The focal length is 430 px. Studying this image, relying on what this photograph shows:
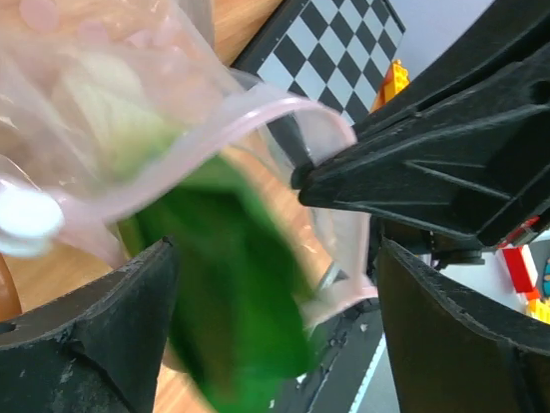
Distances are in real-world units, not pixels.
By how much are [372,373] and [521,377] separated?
48.1 centimetres

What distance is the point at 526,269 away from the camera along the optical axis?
0.819 metres

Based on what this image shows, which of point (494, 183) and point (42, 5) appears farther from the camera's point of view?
point (42, 5)

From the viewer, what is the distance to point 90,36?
335 mm

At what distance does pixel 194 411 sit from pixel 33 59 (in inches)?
11.41

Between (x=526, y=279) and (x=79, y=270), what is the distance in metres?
0.819

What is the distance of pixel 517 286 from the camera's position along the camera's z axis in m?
0.838

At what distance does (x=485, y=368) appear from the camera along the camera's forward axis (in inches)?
2.84

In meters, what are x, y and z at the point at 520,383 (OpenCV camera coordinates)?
(0.036, 0.026, 0.062)

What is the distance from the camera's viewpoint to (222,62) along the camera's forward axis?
424mm

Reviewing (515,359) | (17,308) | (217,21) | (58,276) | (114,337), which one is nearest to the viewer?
(515,359)

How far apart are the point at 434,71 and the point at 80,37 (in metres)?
0.288

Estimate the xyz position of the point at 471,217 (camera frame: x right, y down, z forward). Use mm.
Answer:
(79, 4, 172)

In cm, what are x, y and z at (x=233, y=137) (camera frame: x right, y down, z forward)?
(-1.2, -2.0, 12.6)

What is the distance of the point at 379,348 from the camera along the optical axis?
0.518 metres

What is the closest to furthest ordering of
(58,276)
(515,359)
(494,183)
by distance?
1. (515,359)
2. (494,183)
3. (58,276)

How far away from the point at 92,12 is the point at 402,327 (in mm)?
342

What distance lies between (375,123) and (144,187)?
7.8 centimetres

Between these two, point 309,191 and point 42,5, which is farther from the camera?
point 42,5

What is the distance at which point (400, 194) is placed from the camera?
0.526ft

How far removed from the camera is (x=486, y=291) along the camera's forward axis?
0.756m

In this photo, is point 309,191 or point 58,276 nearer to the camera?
point 309,191

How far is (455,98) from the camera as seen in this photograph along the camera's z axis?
0.138 metres
